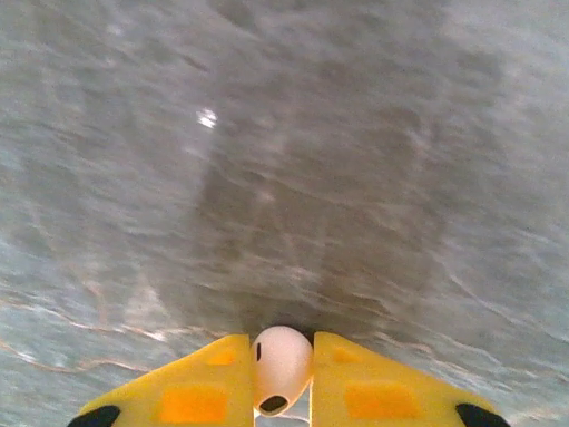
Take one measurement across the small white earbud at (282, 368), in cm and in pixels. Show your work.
Real size ≈ 1.6 cm
Endpoints: (280, 325), (285, 410)
Size in pixels = sqrt((285 - 280)^2 + (410 - 325)^2) = 85 px
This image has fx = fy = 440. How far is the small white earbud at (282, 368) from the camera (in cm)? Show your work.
Distance = focal length * real size / size in pixels = 440 * 1.6 / 85 = 8.3 cm
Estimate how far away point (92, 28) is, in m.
0.061
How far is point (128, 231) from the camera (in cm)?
8.2
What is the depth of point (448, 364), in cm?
9.1
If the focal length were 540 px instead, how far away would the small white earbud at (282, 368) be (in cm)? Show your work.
Distance = focal length * real size / size in pixels = 540 * 1.6 / 85 = 10.2 cm
